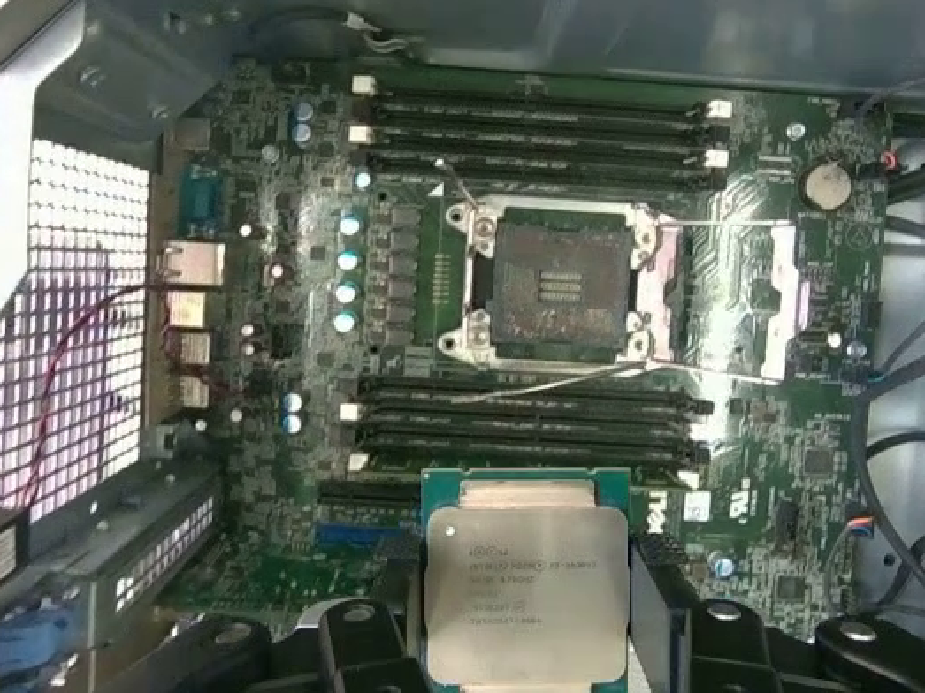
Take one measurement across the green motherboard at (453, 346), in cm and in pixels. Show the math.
Physical span ≈ 29.0 cm
Endpoints: (215, 341), (869, 357)
Span in pixels = √((869 − 215)² + (357 − 341)²) = 654 px
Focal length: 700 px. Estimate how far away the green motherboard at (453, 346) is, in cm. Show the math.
Distance from the camera = focal length × physical span ÷ span in pixels = 700 × 29.0 ÷ 654 = 31.0 cm
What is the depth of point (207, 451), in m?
0.31
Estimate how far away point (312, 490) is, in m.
0.31
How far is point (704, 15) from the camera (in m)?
0.23
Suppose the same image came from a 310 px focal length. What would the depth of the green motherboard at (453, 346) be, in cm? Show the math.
Distance from the camera = focal length × physical span ÷ span in pixels = 310 × 29.0 ÷ 654 = 13.7 cm
